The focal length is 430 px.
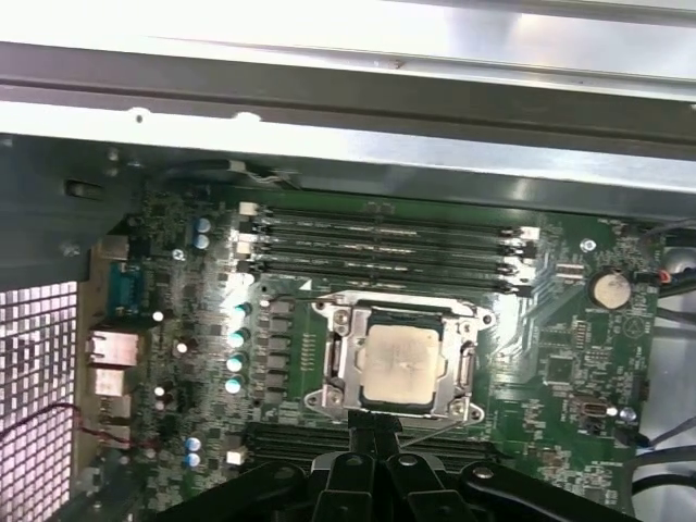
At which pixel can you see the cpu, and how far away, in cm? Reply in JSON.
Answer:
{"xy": [399, 362], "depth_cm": 24.1}

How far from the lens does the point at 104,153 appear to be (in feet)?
0.554

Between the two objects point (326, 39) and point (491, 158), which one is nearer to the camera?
point (491, 158)

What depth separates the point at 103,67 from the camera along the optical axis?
0.299ft

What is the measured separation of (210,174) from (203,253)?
5.0 cm

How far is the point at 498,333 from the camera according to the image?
9.76 inches

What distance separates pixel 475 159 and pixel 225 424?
222 mm

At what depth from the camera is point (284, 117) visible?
0.092 m

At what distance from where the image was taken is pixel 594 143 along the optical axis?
0.092m

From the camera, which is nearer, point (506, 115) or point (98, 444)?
point (506, 115)

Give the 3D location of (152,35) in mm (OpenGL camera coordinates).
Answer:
(-120, 142, -262)

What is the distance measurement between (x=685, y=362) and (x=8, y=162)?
350 mm

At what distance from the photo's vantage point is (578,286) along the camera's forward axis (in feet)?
0.806

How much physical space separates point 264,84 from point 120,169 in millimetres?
124

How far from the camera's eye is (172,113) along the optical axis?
0.303 ft

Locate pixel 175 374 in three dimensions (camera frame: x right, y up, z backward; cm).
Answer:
(-10.1, -6.4, -25.1)

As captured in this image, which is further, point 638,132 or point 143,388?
point 143,388

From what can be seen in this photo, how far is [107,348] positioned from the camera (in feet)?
0.723
